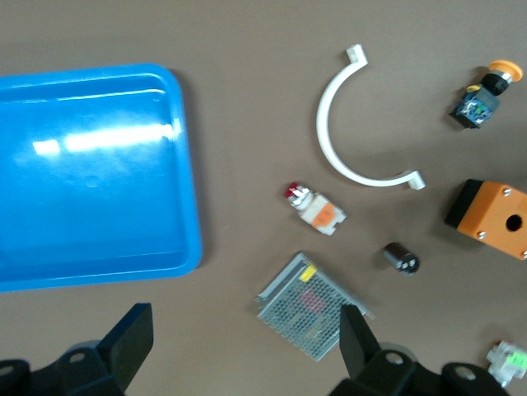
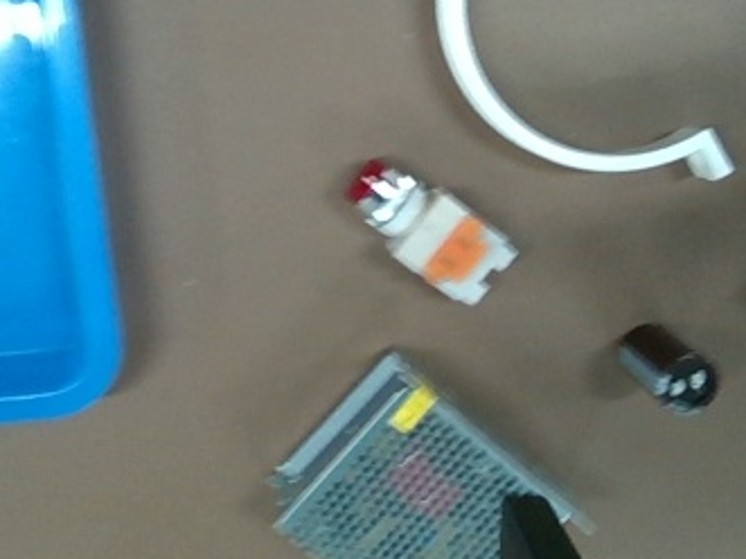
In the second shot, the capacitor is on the right.
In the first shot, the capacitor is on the right.
